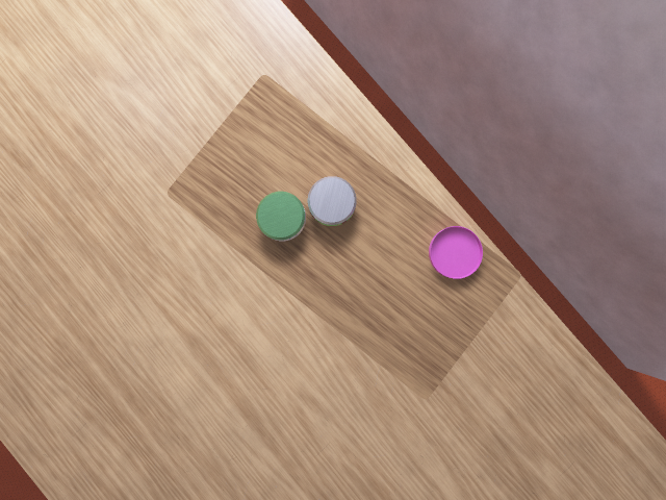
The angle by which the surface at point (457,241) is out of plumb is 90°.
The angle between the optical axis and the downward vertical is 3°.
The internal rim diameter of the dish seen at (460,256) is 91 mm.
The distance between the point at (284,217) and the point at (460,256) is 320 mm.
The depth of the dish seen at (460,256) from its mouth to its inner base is 11 mm.
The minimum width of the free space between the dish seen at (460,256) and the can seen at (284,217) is 226 mm.
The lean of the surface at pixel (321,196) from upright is 90°.
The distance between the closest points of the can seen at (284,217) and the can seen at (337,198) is 8 mm.
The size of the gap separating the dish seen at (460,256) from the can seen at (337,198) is 148 mm.
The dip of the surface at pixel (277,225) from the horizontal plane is 0°.
